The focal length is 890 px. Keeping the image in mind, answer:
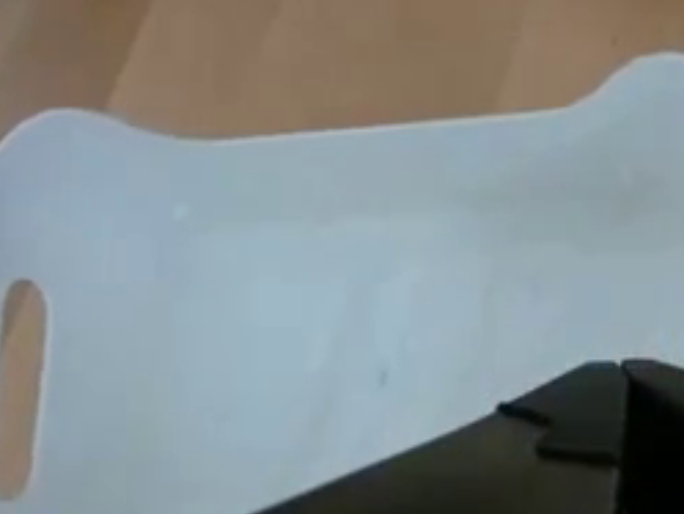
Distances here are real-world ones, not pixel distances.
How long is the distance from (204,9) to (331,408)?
171mm

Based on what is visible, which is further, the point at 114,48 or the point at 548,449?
the point at 114,48

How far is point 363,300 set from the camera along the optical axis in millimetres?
310

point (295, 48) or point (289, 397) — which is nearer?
point (289, 397)

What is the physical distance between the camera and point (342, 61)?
0.346 metres

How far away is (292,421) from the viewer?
0.302 metres

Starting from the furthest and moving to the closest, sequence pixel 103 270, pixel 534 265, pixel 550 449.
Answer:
pixel 103 270, pixel 534 265, pixel 550 449

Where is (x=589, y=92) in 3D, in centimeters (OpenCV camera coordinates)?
(9.1, -6.1, 31.7)

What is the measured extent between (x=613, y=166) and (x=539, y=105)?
0.120 ft

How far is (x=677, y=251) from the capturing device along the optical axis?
0.288 metres

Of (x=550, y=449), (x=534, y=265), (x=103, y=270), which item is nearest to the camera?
(x=550, y=449)

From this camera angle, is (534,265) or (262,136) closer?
(534,265)

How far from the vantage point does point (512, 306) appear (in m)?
0.296

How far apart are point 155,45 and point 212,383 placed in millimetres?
140

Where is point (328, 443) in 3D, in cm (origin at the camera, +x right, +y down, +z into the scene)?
(-0.3, 6.1, 29.6)

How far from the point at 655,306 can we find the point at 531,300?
0.042 m

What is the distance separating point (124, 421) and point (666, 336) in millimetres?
182

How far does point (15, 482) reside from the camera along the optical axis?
0.319 meters

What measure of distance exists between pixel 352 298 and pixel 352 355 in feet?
0.067

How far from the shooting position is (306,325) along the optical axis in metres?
0.312

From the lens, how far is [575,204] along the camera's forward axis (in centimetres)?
30.3

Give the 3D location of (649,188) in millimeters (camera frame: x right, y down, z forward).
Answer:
(107, -24, 298)

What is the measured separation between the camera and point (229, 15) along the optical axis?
366mm
